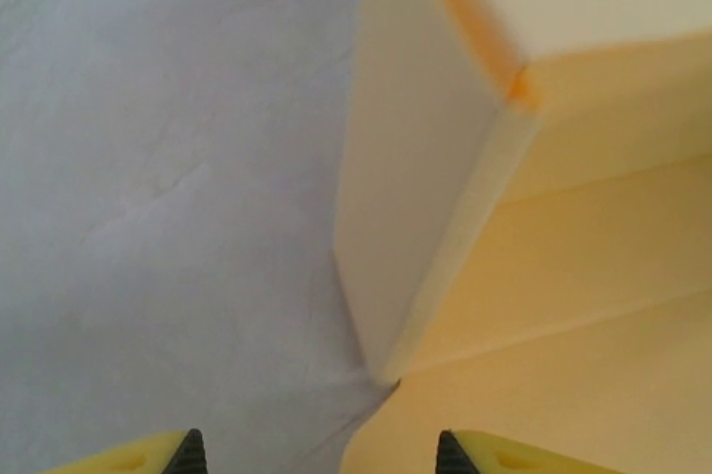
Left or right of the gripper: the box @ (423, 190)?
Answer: right
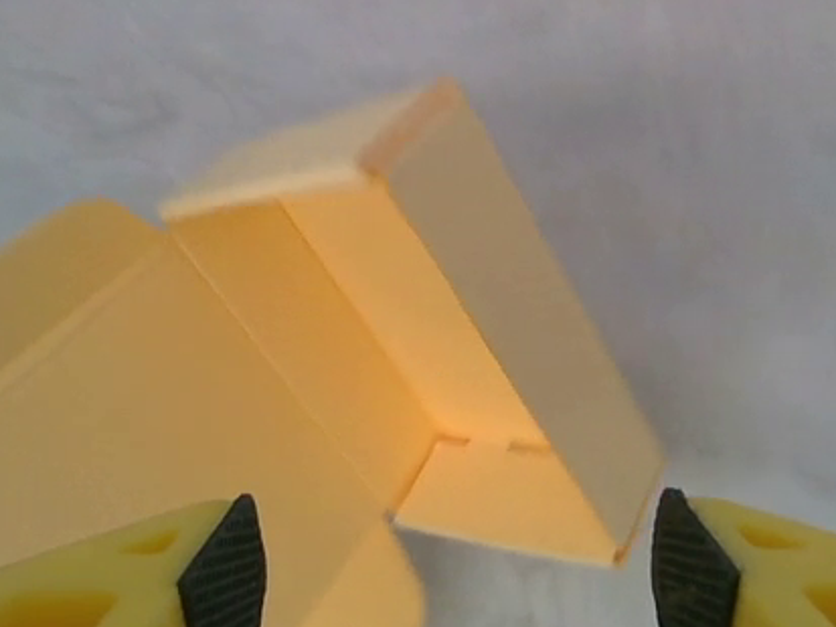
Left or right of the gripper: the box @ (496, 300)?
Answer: right
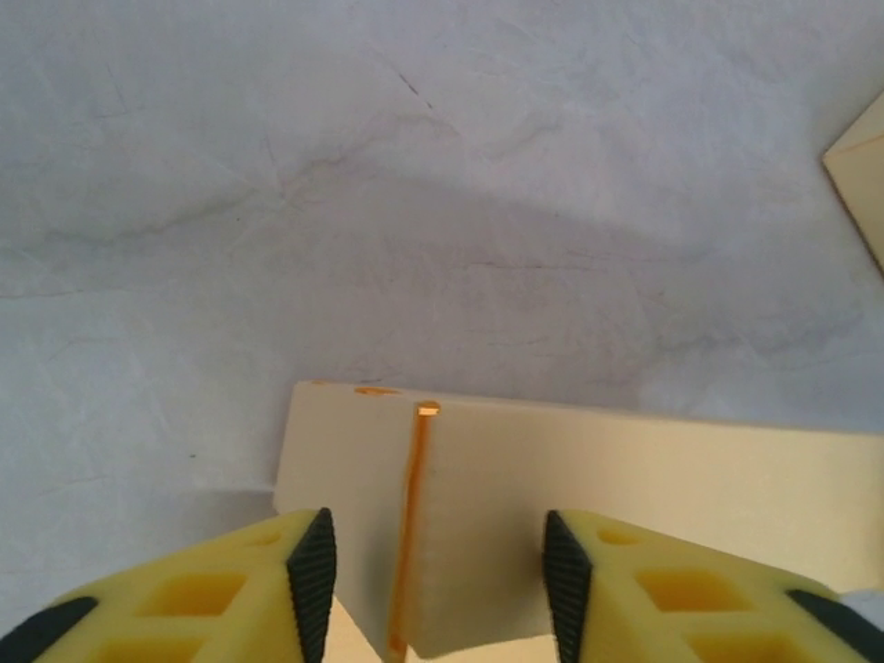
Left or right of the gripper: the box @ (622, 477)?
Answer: right
